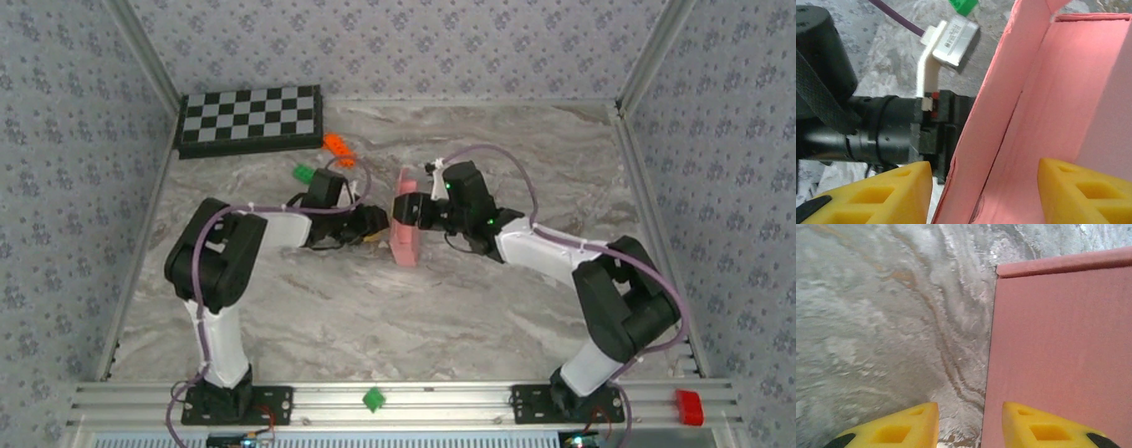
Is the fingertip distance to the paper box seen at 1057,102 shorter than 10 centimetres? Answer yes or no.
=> yes
